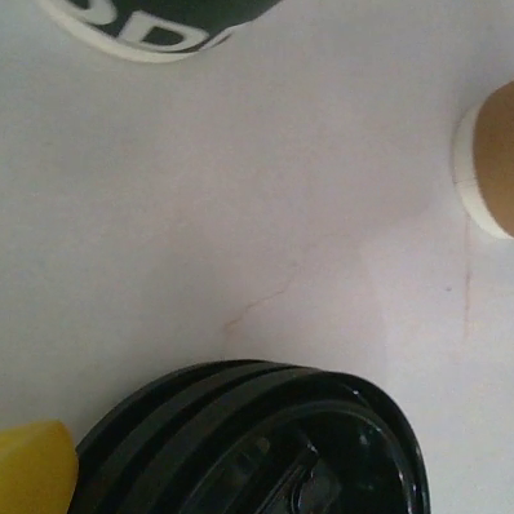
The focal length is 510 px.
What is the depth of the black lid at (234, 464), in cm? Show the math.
Actual size ≈ 7.7 cm
Edge pixels: (80, 464), (422, 464)
Size in the image = 422 - 80 = 342 px
Distance from the camera = focal length · actual size / size in the image = 510 · 7.7 / 342 = 11.5 cm
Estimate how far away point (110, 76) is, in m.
0.131
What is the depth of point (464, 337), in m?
0.203
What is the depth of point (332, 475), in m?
0.122
